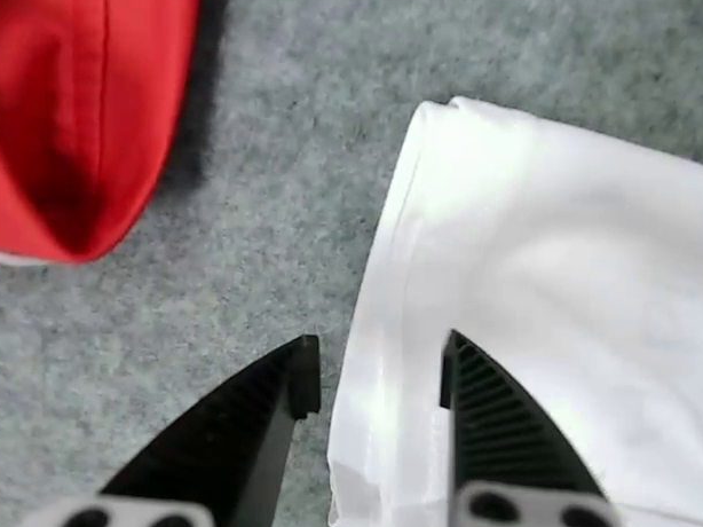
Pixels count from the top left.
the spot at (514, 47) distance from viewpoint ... 11.9 cm
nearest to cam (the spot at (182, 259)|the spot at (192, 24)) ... the spot at (192, 24)
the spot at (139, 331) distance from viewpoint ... 14.2 cm
